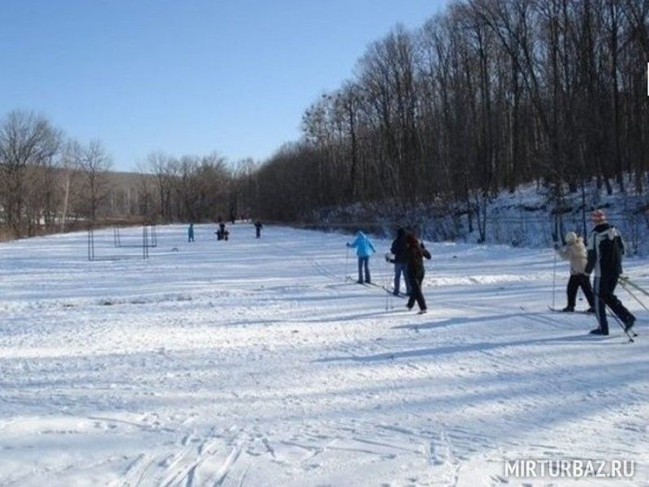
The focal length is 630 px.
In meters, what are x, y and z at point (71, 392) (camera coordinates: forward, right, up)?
(7.34, -2.95, -1.74)

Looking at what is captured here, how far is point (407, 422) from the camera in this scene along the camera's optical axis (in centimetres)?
603

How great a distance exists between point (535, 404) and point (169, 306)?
36.7 feet

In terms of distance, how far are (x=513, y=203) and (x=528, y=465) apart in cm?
3785

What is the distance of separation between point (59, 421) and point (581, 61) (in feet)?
136

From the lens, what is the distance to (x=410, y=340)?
33.5 ft

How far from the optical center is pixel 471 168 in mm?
45094

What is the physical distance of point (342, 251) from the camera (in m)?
36.5

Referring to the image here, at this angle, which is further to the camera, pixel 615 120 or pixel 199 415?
pixel 615 120

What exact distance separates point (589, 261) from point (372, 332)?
12.3ft

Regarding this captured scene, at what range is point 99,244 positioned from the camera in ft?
177

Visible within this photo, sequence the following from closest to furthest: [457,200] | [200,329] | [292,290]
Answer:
[200,329] < [292,290] < [457,200]

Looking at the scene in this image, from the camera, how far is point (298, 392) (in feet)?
23.6

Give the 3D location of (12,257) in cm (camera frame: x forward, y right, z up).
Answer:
(3781, -1873, -85)

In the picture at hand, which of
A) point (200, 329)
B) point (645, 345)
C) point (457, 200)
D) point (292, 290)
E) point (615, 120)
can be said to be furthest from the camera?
point (457, 200)

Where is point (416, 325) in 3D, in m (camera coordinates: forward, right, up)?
(11.68, 1.71, -1.53)

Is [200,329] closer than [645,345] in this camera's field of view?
No

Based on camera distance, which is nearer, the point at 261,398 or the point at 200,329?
the point at 261,398

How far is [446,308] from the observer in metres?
14.1

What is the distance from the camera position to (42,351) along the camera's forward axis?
995 centimetres

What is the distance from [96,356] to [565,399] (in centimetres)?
657

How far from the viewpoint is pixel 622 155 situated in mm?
39625

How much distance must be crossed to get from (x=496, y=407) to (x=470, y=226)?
116 feet
